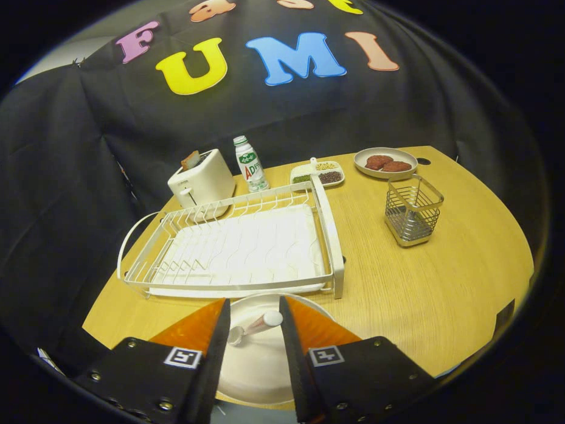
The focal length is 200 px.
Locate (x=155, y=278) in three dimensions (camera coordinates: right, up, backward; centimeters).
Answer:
(-27.0, -16.5, -34.4)

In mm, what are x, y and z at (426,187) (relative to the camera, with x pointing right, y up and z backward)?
(368, 75, -404)

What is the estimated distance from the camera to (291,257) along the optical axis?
1.092 feet

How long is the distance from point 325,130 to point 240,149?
1.406 ft

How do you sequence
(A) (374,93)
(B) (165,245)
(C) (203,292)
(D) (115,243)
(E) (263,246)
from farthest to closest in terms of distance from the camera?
(D) (115,243) → (A) (374,93) → (B) (165,245) → (E) (263,246) → (C) (203,292)

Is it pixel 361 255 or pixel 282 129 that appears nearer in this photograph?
pixel 361 255

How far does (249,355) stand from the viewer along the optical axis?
7.37 inches

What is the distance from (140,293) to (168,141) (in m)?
0.746

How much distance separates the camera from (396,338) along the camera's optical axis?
0.168 m

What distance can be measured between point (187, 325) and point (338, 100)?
0.882 m

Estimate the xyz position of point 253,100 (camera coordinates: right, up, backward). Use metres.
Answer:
(-0.099, 0.511, -0.668)

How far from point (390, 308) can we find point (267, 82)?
2.828 feet

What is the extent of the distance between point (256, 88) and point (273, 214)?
0.601 metres

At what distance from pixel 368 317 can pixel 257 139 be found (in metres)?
0.775

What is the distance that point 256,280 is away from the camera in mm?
304

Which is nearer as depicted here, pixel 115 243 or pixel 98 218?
pixel 98 218

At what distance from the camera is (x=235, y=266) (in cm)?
33.9

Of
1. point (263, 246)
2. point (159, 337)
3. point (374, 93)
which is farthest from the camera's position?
point (374, 93)

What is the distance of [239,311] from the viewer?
0.241 m

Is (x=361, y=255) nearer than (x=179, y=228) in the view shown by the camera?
Yes

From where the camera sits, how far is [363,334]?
0.620 feet

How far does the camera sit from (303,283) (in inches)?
9.21

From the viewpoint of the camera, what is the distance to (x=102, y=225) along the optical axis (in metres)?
0.689
